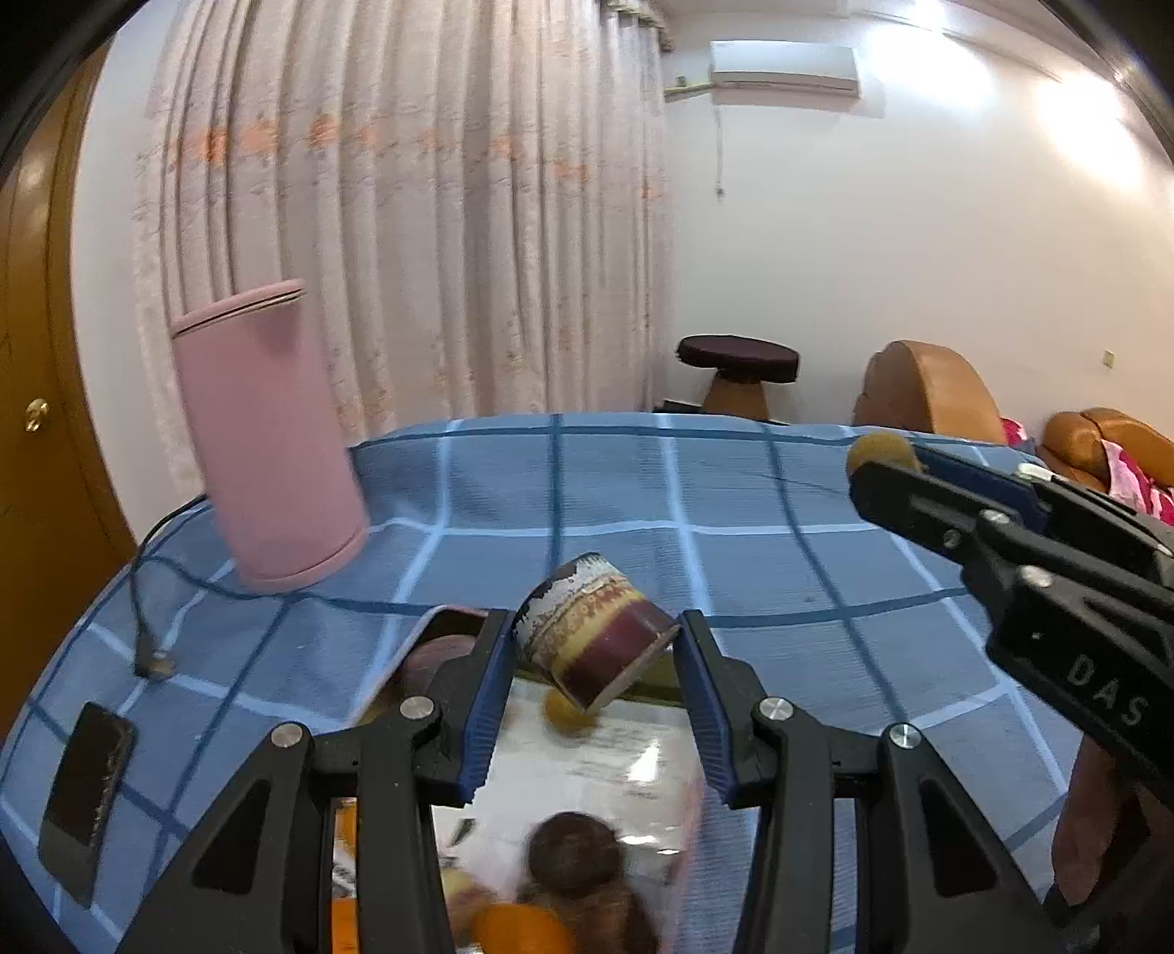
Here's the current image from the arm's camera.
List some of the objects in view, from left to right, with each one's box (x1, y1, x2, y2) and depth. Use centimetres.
1. pink cylindrical container: [172, 280, 368, 592]; 27.7 cm
2. dark brown round fruit: [528, 812, 623, 899]; 13.4 cm
3. dark round stool: [677, 335, 800, 420]; 192.8 cm
4. brown leather chair: [853, 341, 1006, 444]; 110.6 cm

